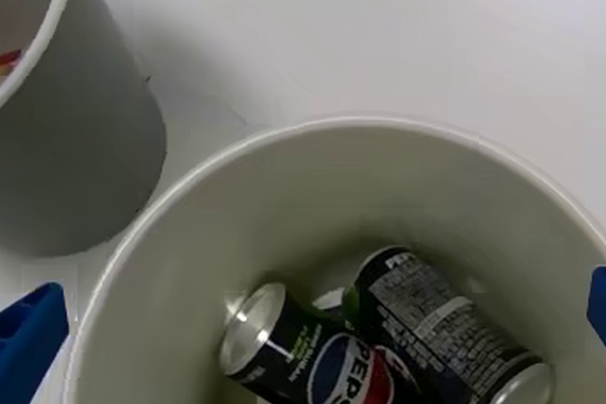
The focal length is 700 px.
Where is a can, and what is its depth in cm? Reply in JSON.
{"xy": [488, 387], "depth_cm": 31.1}
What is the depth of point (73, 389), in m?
0.238
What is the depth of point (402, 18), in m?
0.551
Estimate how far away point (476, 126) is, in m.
0.506
